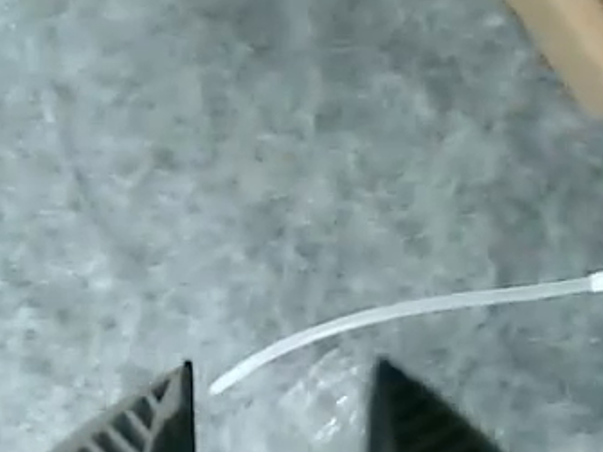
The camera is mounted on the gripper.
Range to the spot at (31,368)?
~8.6 inches

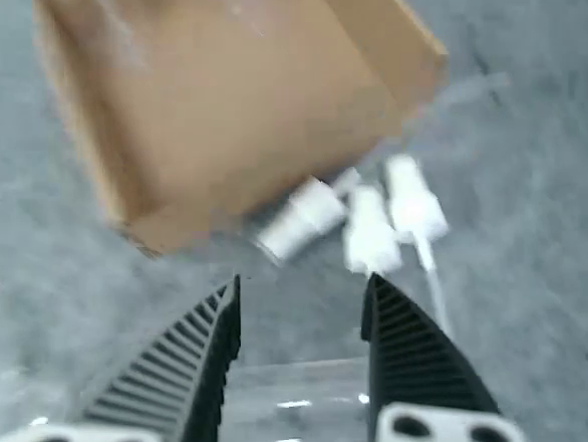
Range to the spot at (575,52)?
~7.5 inches

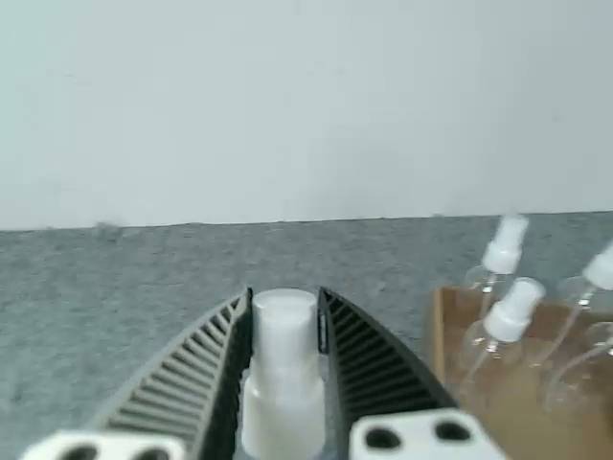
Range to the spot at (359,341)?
~3.9 inches

